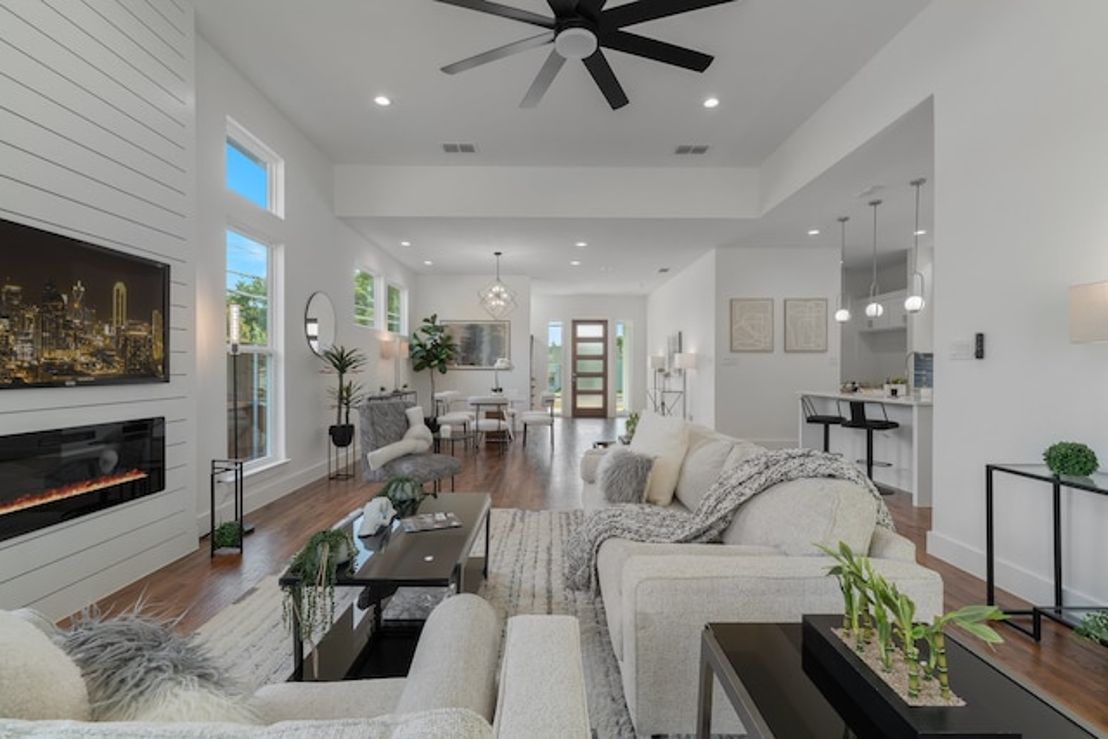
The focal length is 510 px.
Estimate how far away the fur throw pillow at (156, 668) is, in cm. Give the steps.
Edge pixels: (54, 637), (257, 722)
True size ~ 31.7 cm
Apparent size = sqrt((257 - 54)**2 + (722 - 637)**2) = 220 px
Distance from the camera = focal length * true size / apparent size = 510 * 31.7 / 220 = 73.5 cm
